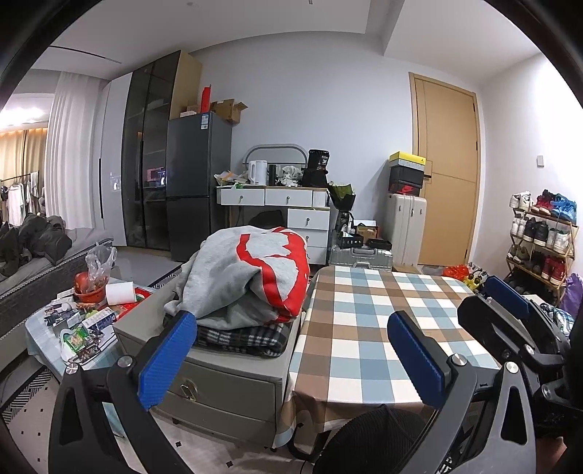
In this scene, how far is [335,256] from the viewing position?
5.409 feet

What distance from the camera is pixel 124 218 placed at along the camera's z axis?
209.6 cm

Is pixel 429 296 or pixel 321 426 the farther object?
pixel 429 296

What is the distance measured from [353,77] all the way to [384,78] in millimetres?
366

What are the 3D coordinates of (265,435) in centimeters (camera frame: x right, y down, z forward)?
(-6.1, 43.8, 38.8)

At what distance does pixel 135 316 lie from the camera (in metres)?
0.411

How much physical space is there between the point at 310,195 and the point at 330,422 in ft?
5.495

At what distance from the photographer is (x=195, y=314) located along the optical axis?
33.7cm

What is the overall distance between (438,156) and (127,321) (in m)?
2.752

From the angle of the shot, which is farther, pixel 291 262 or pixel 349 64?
pixel 349 64

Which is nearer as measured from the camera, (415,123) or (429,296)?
(429,296)

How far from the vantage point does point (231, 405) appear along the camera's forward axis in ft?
1.214

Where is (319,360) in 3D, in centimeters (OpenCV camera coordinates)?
(5.7, 23.0, 41.9)

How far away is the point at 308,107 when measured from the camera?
1984 millimetres

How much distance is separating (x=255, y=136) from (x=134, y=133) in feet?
4.659

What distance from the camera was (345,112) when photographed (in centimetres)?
195.1

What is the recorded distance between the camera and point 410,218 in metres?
1.646
